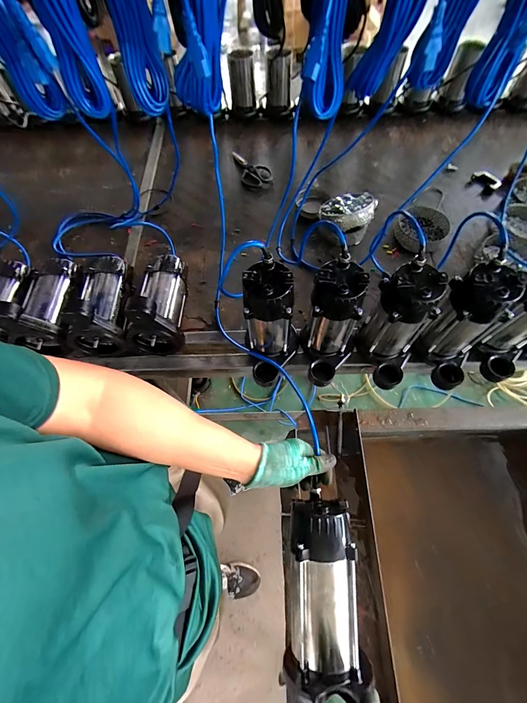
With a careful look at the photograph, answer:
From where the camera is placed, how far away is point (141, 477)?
39.3cm

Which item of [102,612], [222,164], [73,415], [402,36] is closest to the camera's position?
[102,612]

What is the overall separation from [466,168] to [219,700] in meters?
1.969

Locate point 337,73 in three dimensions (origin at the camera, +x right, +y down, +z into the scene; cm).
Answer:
(12.8, -47.8, 53.6)

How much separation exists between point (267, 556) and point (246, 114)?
5.667ft

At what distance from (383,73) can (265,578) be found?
1518 mm

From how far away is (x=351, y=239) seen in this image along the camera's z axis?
85.5 cm

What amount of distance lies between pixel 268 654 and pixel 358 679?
3.073ft

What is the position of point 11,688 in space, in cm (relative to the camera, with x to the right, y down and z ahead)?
(-12.6, 16.9, 15.3)

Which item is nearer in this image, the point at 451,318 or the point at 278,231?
the point at 451,318

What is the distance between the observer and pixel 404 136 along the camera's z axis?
1.090m

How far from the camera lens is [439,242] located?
83.6 centimetres

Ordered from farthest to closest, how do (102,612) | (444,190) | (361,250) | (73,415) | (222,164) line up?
(222,164) > (444,190) > (361,250) > (73,415) > (102,612)

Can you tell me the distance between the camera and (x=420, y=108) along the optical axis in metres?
1.158

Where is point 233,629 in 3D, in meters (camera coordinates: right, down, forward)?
(-0.110, 1.019, 1.106)

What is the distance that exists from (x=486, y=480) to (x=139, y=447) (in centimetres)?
75.4

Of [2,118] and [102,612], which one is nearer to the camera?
[102,612]

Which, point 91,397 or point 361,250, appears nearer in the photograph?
point 91,397

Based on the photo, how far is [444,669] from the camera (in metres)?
0.579

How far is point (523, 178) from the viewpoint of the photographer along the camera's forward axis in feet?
3.076

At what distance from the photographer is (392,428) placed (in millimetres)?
636

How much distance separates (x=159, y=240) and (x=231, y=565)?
46.82 inches

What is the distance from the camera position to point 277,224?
0.824 metres
